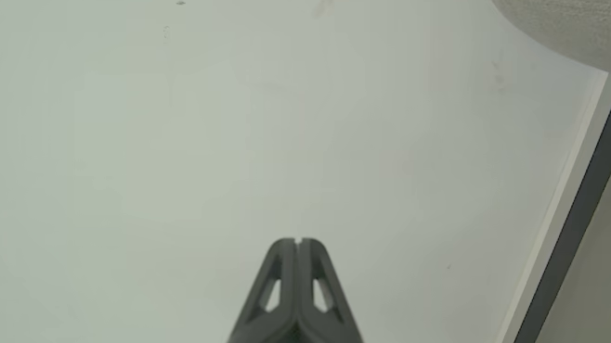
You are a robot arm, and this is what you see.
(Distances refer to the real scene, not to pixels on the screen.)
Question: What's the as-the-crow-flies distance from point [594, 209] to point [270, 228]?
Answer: I'd say 486 millimetres.

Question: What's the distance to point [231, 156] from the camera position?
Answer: Somewhere near 586 millimetres.

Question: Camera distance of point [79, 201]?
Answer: I'd estimate 597 millimetres.

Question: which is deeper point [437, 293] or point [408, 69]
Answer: Point [437, 293] sits farther back.

